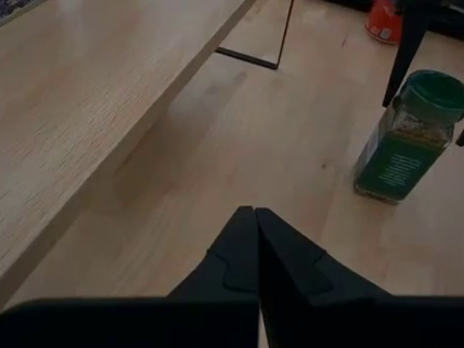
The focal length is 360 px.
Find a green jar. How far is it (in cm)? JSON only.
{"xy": [411, 138], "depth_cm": 26.1}
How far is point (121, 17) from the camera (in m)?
0.19
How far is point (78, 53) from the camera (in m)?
0.16
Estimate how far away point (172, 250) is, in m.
0.27
